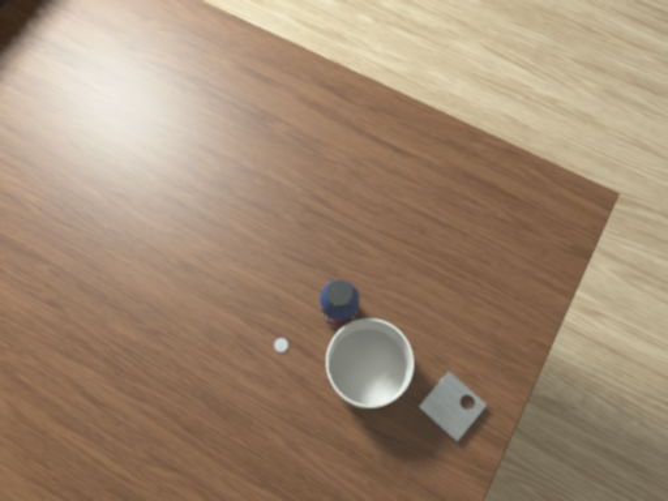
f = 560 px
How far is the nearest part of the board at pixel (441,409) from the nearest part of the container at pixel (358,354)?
28 mm
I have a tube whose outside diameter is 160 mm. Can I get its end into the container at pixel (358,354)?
no
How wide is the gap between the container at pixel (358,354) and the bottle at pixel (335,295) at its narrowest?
6 mm
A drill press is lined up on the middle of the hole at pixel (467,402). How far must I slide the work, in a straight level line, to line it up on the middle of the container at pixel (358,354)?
131 mm
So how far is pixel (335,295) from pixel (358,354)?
117 mm
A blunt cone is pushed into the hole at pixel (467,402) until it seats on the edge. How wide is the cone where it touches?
19 mm
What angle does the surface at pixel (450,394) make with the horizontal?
0 degrees
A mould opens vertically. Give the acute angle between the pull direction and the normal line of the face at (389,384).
0 degrees
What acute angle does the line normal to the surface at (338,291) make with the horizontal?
90 degrees
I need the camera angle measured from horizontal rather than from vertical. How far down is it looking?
72 degrees
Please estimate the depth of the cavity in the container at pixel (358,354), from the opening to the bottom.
60 mm
